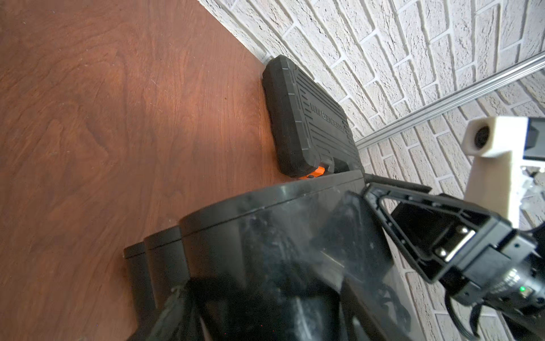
Prompt: Can you confirm the black tool case at <311, 129> lies to the right of the end effector?
Options: Yes | No
Response: Yes

